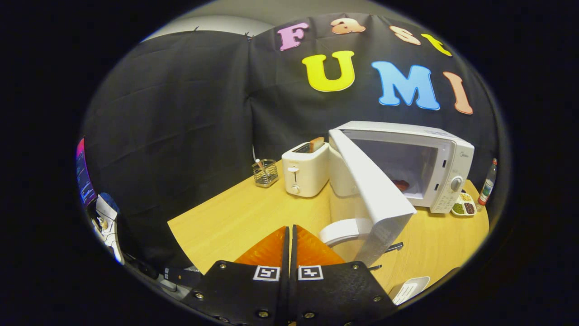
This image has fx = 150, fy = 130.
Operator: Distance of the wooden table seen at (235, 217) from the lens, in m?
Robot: 0.449 meters
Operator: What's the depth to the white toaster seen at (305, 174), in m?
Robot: 0.466 meters
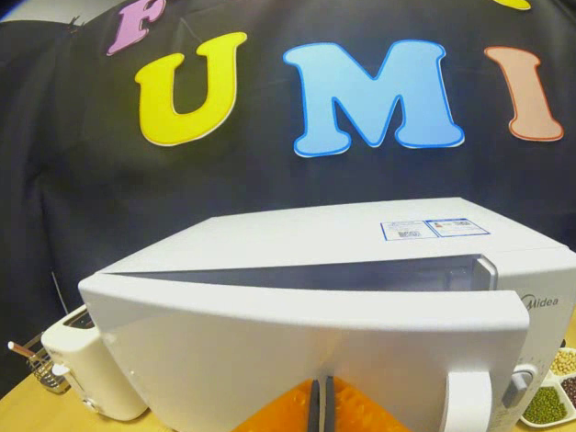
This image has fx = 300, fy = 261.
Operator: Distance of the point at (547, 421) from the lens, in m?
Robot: 0.145 meters
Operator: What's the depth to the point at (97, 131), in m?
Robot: 0.695 meters
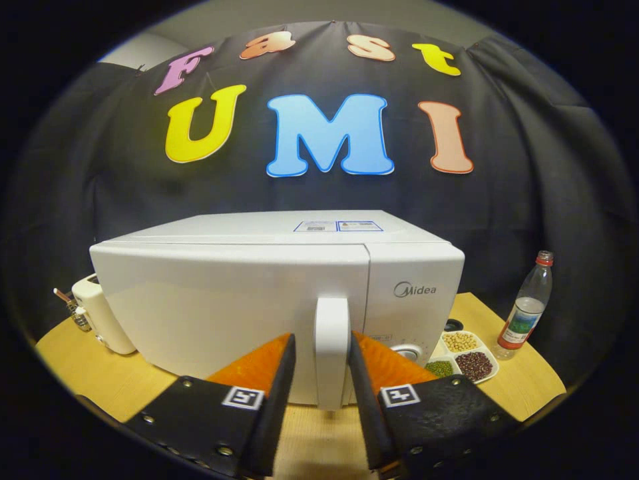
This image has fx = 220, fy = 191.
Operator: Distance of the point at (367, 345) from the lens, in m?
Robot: 0.113 meters
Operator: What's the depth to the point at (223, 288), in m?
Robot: 0.135 meters
